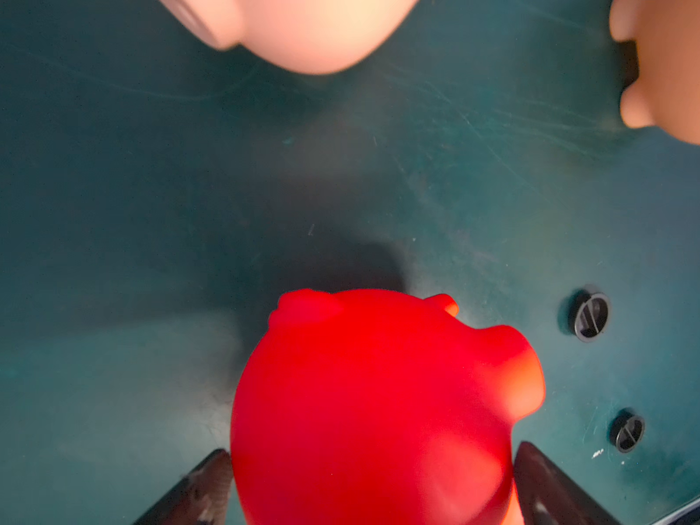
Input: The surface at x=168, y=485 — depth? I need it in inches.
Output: 6.1
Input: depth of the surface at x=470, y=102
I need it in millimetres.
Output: 156
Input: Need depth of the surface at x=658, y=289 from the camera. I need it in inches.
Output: 8.7
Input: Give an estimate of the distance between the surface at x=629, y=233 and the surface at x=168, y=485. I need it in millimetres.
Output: 329
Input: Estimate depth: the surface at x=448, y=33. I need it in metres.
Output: 0.147
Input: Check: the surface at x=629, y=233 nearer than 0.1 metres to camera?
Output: No
